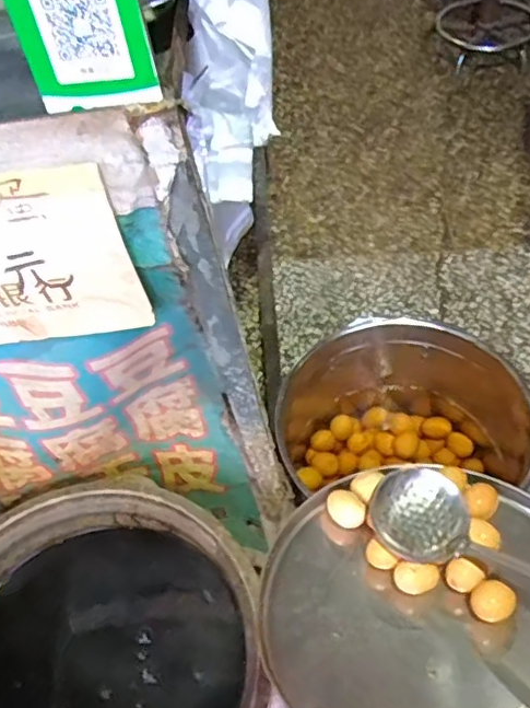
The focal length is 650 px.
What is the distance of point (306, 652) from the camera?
66.8 centimetres

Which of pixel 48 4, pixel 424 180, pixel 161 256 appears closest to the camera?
pixel 48 4

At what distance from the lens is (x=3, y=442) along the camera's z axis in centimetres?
76.5

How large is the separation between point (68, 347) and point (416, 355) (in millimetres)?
622

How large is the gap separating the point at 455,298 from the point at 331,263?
0.30 meters

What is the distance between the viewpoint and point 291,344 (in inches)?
56.43

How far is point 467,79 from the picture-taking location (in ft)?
6.35

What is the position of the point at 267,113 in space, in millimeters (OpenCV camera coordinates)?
(4, -362, 992)

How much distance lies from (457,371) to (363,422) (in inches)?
7.44

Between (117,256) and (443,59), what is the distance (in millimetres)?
1808

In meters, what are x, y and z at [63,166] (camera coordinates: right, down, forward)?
(-0.144, -0.134, 0.472)

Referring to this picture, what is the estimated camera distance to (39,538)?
0.84 m

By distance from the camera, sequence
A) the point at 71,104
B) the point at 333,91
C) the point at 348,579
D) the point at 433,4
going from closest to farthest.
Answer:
1. the point at 71,104
2. the point at 348,579
3. the point at 333,91
4. the point at 433,4

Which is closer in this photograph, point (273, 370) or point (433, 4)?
point (273, 370)

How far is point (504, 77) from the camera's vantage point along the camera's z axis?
194.2 cm

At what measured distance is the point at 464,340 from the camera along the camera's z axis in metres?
0.99

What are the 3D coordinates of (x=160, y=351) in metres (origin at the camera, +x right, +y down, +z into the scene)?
(-0.112, -0.002, 0.692)

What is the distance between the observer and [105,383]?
683 mm

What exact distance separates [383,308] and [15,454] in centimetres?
92.6

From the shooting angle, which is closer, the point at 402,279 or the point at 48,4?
the point at 48,4

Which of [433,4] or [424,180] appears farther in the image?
[433,4]

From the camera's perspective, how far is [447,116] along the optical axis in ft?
6.14

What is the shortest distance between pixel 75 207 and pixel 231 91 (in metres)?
0.38
